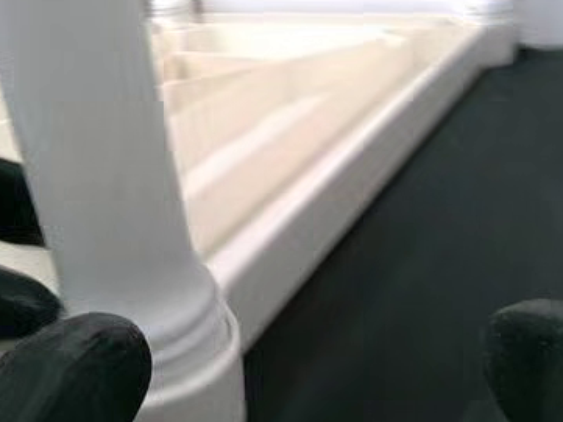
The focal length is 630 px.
Operator: How far does pixel x=493, y=295 lie from the point of view of this shot? Round it.
Robot: 24 centimeters
Operator: How far does pixel x=180, y=360 lie from the point of view of this shot? Round it.
Robot: 16 centimeters
Operator: How far does pixel x=368, y=212 lie from the point of view of this shot? Round it.
Robot: 30 centimeters
Operator: How far does pixel x=414, y=182 lie from the point of view of this shot? Round it.
Robot: 34 centimeters
Operator: How far does pixel x=86, y=365 lie from the point of view of this shot? Round it.
Robot: 8 centimeters
Operator: How far does pixel x=116, y=131 lie from the point of view of this shot? Round it.
Robot: 14 centimeters
Operator: Less than 10 centimeters between the lens and pixel x=158, y=229?
Robot: no
